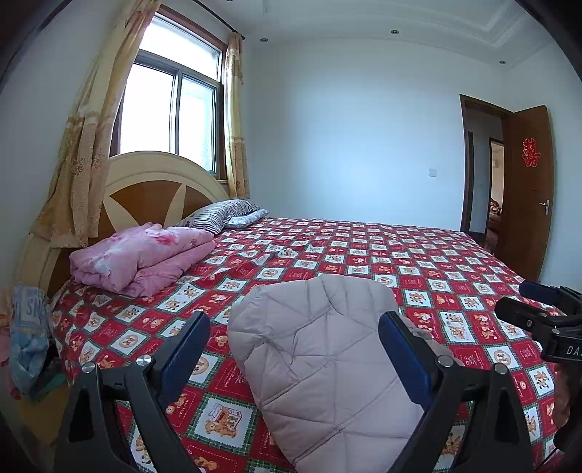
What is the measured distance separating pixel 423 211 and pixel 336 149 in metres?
1.18

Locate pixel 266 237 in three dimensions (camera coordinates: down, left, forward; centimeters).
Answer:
(-7.0, 14.3, 118.3)

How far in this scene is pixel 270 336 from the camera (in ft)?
0.97

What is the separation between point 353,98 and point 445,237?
1824 millimetres

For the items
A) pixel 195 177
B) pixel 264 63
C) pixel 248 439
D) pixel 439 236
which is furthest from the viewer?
pixel 264 63

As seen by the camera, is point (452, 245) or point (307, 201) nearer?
point (452, 245)

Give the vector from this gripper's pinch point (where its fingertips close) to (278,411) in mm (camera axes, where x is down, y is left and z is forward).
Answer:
(151, 17, 81)

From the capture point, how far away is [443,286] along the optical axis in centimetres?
60.9

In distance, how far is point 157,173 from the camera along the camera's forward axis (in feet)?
3.66

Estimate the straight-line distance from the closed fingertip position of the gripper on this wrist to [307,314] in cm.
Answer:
21.1

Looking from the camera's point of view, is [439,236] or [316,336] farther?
[439,236]

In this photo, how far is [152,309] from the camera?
0.51 meters

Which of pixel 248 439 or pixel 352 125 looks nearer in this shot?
pixel 248 439

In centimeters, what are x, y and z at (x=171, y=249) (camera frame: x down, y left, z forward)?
(-0.7, 43.4, 71.3)

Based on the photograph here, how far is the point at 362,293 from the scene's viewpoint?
34.7 centimetres

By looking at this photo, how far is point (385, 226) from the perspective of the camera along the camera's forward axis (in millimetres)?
1461

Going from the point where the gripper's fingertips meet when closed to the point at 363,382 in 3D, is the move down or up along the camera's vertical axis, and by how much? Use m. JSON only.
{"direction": "down", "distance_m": 0.114}

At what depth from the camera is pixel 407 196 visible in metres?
2.17

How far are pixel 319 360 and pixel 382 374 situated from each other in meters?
0.08

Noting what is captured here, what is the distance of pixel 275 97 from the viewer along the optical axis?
7.134ft

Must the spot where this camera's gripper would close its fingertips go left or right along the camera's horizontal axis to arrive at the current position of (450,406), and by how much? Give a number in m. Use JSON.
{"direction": "right", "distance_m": 0.048}

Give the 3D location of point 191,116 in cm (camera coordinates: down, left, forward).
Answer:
(-114.2, 86.6, 151.4)

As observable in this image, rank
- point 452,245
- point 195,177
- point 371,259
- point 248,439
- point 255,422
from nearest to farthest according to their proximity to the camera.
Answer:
point 248,439, point 255,422, point 371,259, point 452,245, point 195,177

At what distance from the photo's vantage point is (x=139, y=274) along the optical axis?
0.58m

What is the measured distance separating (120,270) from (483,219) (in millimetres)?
5088

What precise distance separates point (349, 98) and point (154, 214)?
2228 millimetres

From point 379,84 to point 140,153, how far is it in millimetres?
2409
